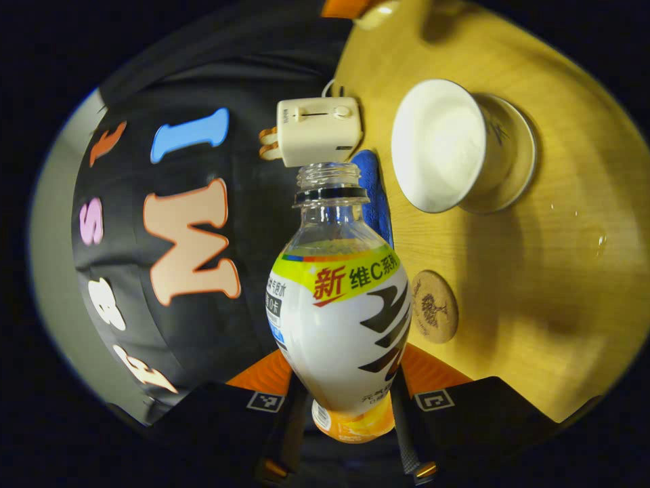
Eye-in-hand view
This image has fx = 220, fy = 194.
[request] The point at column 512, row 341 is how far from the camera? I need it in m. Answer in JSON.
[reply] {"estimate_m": 0.096}
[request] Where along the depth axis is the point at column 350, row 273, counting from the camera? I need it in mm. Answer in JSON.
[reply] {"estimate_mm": 71}
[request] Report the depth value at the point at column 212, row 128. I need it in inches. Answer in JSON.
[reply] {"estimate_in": 20.0}
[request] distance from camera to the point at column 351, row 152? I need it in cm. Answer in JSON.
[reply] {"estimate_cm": 40.3}
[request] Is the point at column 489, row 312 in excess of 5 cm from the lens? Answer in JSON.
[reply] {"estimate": true}
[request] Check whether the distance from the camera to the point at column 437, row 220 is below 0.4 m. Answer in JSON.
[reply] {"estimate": true}
